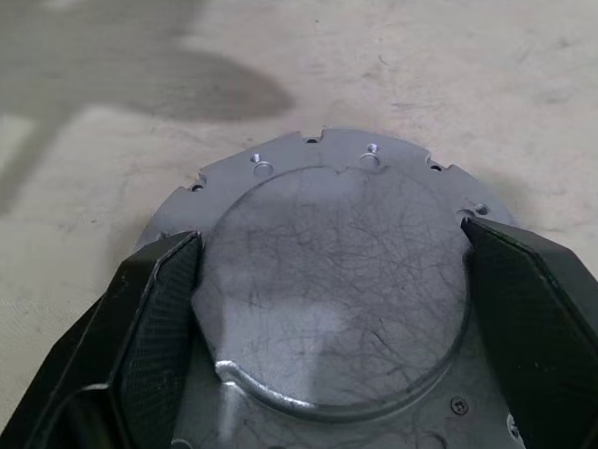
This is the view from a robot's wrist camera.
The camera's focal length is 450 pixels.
deeper object, the lid @ column 336, row 288 vs point column 532, row 110 - Point column 532, row 110
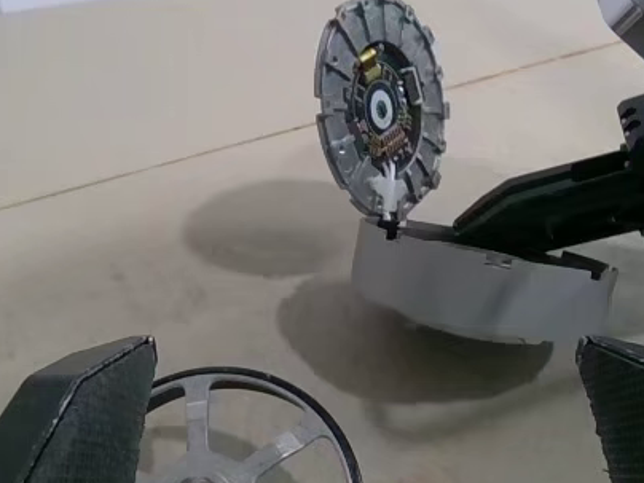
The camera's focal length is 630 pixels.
deeper object, point column 69, row 407 vs point column 233, row 318 - Point column 233, row 318
